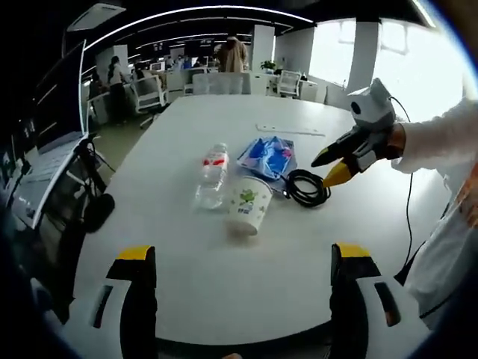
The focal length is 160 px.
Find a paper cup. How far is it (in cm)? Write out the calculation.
Pixel: (250, 204)
Edge pixels: (231, 198), (265, 211)
Size in the image = √((265 − 231)² + (211 − 198)²) = 36 px
True size ≈ 5.7 cm
Distance from the camera = focal length × true size / size in the image = 160 × 5.7 / 36 = 25.3 cm
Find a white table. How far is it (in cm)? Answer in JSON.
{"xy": [224, 284], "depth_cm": 18.8}
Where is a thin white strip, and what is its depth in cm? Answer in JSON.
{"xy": [290, 130], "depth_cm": 57.9}
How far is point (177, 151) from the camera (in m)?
0.426
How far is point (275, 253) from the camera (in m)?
0.230
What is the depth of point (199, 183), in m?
0.292
